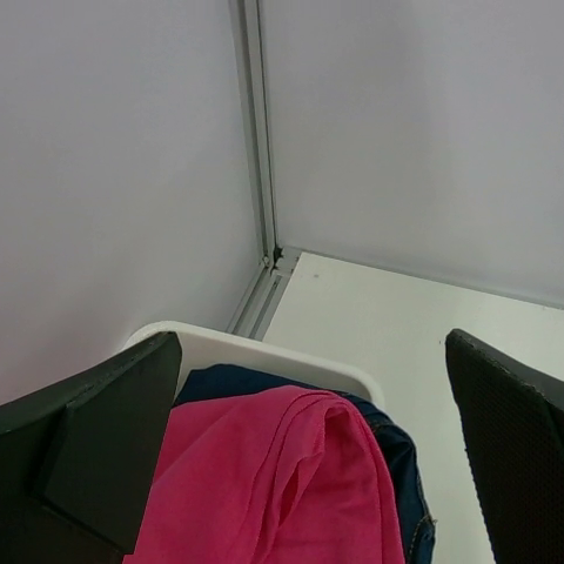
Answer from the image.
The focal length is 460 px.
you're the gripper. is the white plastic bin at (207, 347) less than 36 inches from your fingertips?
yes

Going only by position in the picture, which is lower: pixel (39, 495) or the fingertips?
pixel (39, 495)

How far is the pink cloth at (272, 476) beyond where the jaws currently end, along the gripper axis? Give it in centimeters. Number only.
2.2

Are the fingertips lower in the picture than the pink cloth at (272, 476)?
no

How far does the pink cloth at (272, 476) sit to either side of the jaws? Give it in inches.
1.0 to the left

